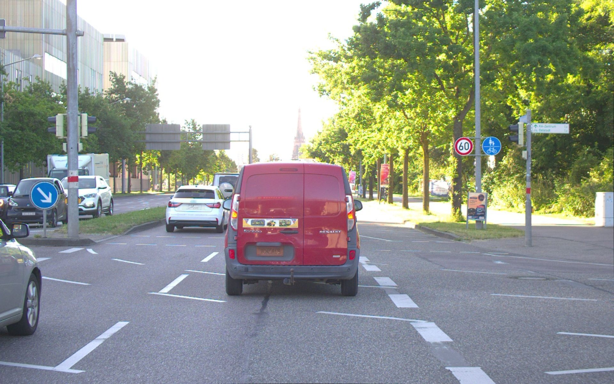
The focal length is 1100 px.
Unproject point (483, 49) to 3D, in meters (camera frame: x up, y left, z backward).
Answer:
(5.20, -6.74, -41.36)

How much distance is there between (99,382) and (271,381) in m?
1.29

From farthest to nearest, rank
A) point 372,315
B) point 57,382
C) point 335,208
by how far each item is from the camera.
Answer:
point 335,208
point 372,315
point 57,382

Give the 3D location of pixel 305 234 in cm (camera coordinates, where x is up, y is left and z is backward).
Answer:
(-56, -1, -1337)

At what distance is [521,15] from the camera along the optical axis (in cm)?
3731

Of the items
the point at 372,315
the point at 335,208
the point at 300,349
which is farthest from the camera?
the point at 335,208

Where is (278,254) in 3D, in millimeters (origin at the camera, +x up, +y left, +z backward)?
(-812, 328, -13479)

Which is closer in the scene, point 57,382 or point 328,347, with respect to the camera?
point 57,382

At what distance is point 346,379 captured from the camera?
827 centimetres

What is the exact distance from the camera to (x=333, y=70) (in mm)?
58344

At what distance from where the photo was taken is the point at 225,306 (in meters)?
13.0

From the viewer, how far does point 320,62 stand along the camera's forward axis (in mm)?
48929

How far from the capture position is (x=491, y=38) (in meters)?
39.8

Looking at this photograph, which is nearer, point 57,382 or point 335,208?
point 57,382

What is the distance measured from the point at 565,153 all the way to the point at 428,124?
13.8 m

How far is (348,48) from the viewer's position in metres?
49.5

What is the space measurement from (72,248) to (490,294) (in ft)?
35.8

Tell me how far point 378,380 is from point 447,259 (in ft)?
49.4

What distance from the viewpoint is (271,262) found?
529 inches

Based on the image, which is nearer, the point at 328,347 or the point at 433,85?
the point at 328,347

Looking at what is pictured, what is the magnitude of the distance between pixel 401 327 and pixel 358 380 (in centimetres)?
312

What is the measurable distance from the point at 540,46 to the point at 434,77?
704 cm

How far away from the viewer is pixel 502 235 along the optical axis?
30.8m
